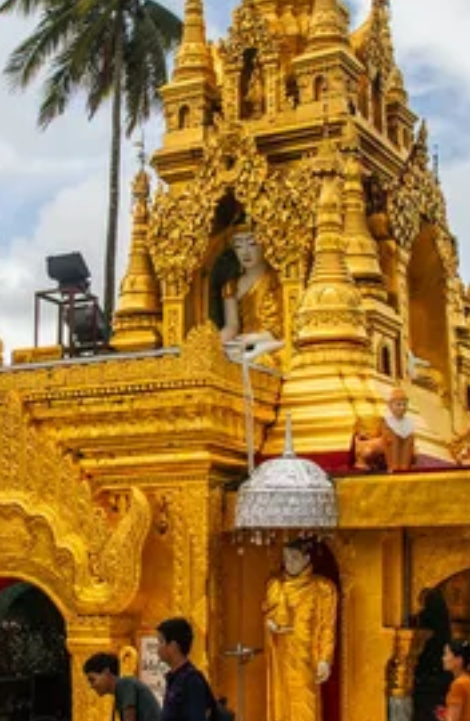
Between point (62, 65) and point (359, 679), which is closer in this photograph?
point (359, 679)

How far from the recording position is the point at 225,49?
59.5ft

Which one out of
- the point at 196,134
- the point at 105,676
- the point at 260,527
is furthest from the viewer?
the point at 196,134

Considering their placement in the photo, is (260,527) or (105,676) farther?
(260,527)

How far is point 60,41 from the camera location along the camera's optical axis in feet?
81.6

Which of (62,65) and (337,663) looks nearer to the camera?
(337,663)

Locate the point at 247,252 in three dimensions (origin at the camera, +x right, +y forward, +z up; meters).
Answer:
(0.14, 17.14, 1.32)

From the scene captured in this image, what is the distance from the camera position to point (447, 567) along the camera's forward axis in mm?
12275

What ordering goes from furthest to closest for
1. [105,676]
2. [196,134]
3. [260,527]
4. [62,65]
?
[62,65] → [196,134] → [260,527] → [105,676]

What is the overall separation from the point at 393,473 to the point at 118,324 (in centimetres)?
664

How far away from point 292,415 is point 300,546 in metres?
1.85

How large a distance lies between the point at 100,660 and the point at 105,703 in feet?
9.51

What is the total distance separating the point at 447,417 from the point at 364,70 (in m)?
4.63

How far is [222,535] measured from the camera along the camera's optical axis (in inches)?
493

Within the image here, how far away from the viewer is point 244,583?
12.8 m

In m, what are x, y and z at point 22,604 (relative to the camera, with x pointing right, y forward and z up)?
(-2.18, 14.49, -2.51)

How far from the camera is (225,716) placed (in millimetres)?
8328

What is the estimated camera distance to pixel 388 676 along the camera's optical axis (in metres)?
12.2

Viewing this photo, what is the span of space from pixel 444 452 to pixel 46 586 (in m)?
4.87

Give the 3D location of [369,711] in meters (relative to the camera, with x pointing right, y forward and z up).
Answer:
(1.15, 12.24, -3.00)

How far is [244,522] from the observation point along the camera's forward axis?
1162 cm

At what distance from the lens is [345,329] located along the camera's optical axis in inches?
568

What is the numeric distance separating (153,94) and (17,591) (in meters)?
13.2
